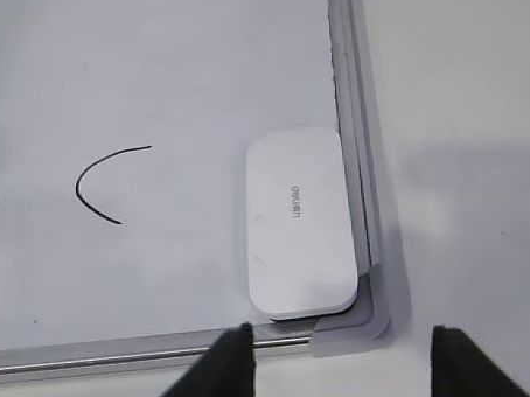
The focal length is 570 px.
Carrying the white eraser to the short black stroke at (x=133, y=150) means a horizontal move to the left in the frame.
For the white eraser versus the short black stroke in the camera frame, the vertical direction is down.
